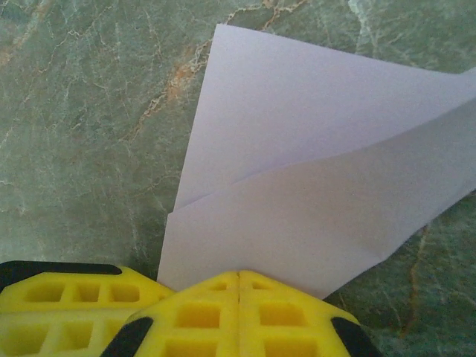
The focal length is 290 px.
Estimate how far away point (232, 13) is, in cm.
9.1
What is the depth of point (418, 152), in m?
0.07
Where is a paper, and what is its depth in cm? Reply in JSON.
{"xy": [326, 152], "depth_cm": 7.7}
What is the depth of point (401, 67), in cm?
6.7
